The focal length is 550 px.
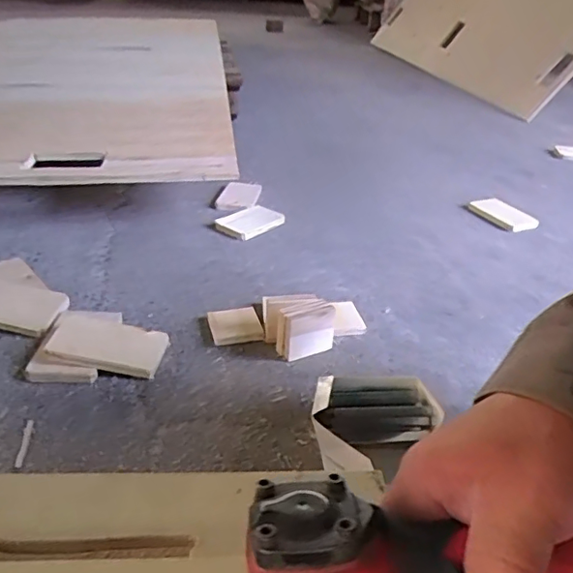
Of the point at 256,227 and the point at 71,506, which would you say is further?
the point at 256,227

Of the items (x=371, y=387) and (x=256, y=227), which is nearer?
(x=371, y=387)

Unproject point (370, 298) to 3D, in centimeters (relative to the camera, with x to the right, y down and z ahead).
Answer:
(14.4, 2.1, 94.6)

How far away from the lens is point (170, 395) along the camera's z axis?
712mm

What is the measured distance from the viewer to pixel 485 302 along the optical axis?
3.134 feet

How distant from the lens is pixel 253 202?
3.942 feet

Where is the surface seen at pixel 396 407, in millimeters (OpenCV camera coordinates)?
(129, 141, 647)

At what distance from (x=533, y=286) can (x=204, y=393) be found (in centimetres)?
67.8

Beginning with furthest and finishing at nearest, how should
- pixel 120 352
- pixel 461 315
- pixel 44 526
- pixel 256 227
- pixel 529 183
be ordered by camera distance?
pixel 529 183, pixel 256 227, pixel 461 315, pixel 120 352, pixel 44 526

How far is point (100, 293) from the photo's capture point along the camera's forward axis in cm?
90.5

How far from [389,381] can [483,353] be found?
24.4 cm

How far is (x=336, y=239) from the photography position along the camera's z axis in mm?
1117

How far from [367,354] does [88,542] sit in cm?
48.1

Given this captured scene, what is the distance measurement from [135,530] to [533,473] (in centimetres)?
32.4

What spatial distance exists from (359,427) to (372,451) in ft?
0.10

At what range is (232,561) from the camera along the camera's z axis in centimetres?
39.2

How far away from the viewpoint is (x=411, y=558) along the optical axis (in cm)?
22.8

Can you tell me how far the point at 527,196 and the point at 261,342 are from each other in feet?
2.89

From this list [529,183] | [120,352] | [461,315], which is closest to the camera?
[120,352]

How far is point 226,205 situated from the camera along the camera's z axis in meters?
1.19

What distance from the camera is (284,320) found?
76.0 centimetres

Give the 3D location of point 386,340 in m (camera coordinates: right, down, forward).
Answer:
(0.154, 0.082, 0.846)

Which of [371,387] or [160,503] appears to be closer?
[160,503]
